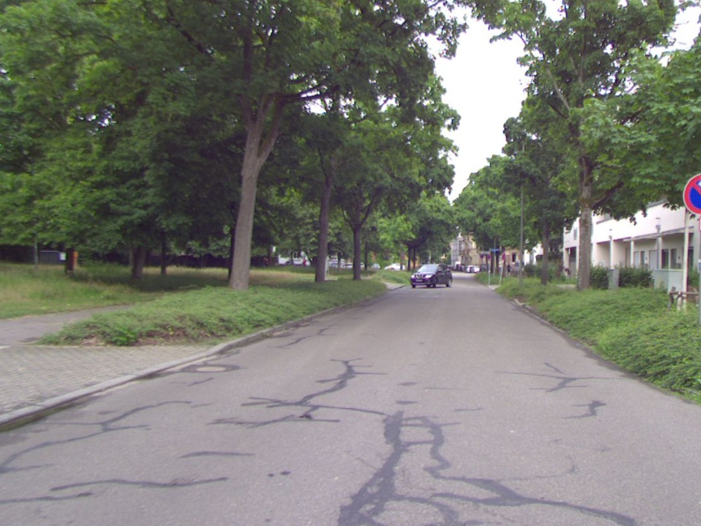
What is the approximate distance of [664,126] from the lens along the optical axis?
12.8 m

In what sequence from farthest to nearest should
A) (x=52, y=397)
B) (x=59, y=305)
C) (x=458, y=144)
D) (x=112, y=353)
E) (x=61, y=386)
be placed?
(x=458, y=144)
(x=59, y=305)
(x=112, y=353)
(x=61, y=386)
(x=52, y=397)

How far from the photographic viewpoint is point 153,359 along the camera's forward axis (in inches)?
414

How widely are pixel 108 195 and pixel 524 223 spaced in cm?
2205

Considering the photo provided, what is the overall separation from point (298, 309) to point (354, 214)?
19916mm

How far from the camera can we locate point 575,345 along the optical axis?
13156mm

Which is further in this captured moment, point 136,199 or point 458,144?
point 458,144

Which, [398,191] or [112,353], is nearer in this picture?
[112,353]

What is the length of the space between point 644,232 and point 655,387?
3760cm

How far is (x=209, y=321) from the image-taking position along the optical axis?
522 inches

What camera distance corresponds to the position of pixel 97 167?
76.2ft

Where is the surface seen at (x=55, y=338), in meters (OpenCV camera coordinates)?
(-4.87, 1.21, 11.78)

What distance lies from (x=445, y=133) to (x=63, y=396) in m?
23.8

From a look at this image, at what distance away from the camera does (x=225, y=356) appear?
11.5 m

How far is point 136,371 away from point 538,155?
28.3 meters

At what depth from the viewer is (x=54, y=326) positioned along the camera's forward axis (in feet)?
46.3

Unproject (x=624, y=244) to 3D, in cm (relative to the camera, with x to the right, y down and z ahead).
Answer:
(2126, -140, 5157)

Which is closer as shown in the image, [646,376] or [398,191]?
[646,376]

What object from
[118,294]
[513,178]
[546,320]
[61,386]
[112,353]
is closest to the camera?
[61,386]

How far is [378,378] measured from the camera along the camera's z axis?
883 cm

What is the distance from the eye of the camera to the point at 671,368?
9032mm

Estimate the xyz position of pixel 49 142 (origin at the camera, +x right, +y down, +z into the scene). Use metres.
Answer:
(-10.40, -4.05, 24.77)

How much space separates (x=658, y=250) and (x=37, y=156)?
33.0 meters
